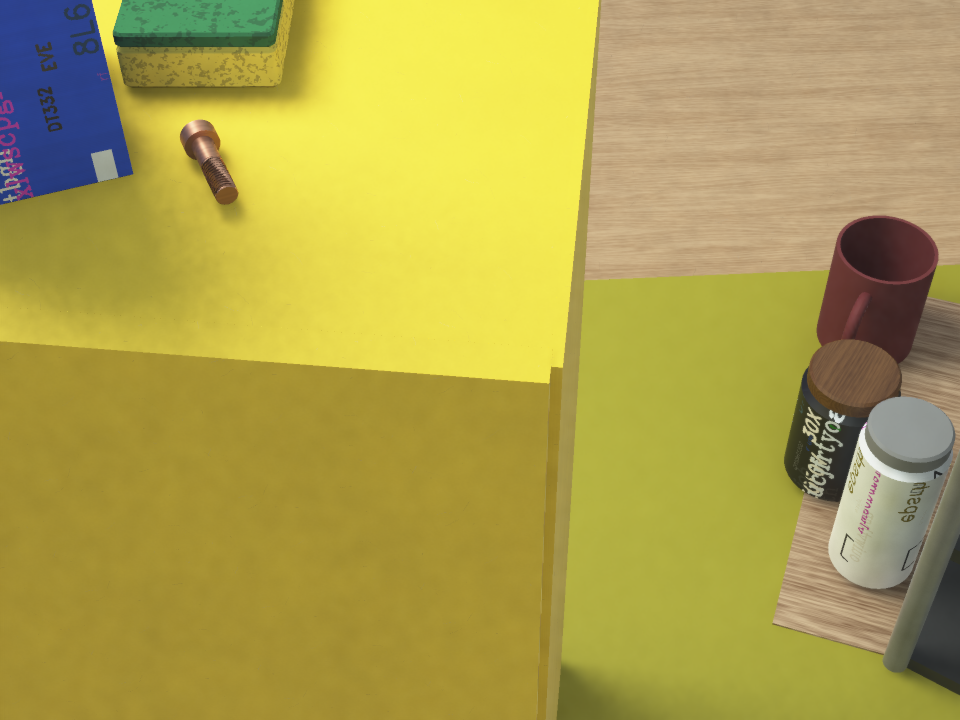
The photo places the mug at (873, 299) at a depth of 114.5 cm.
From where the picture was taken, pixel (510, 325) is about 44.7 cm away.
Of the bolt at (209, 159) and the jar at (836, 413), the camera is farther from the jar.
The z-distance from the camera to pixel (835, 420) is 104.2 cm.
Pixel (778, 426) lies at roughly 116.5 cm from the camera.
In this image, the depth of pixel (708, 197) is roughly 239.5 cm.
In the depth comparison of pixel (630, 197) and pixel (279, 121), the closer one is pixel (279, 121).
